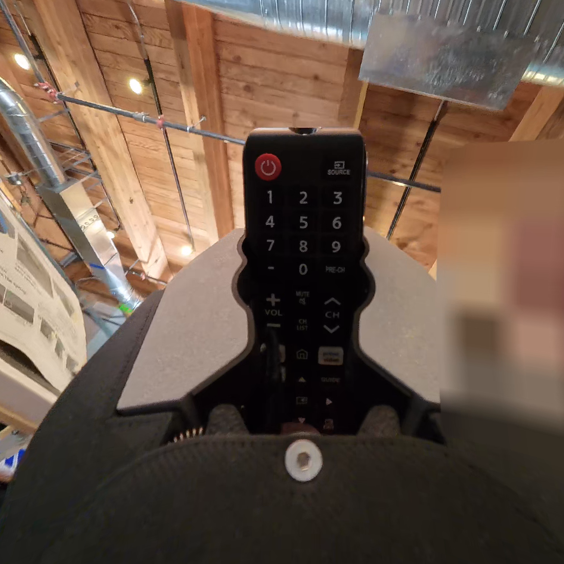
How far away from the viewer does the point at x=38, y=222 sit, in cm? Around 487.7 centimeters.
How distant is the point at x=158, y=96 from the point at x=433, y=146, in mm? Looks like 2552 millimeters.
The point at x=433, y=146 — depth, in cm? About 224.8 centimeters from the camera.
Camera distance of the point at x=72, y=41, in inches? 98.8 inches or so.
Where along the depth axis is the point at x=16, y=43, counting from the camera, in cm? Its depth is about 294.4 centimeters.
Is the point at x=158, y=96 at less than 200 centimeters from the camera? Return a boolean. False
